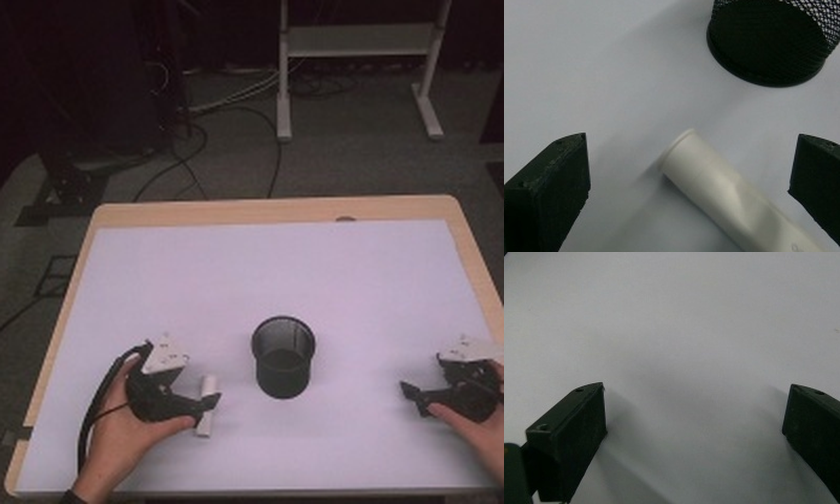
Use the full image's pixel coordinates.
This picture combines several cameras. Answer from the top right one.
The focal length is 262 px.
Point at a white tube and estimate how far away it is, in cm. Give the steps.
Position in the image: (738, 203)
Edge pixels: (732, 240), (769, 200)
Apparent size = sqrt((769 - 732)**2 + (240 - 200)**2) = 54 px
True size ~ 2.4 cm
Distance from the camera = focal length * true size / apparent size = 262 * 2.4 / 54 = 11.6 cm
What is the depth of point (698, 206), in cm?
12.9
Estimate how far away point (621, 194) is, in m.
0.13
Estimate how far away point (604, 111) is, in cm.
15.5
